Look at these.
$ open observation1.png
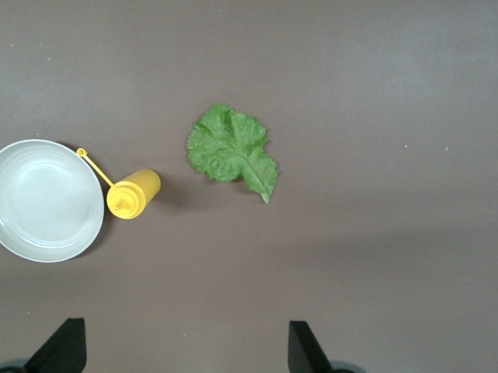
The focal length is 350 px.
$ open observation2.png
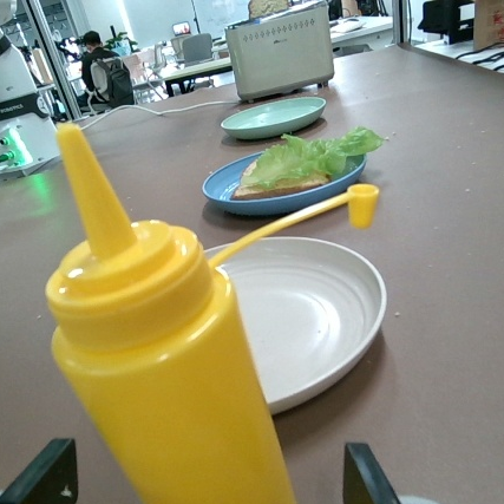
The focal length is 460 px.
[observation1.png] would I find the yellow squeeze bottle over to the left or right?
left
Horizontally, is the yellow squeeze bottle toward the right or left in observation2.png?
left
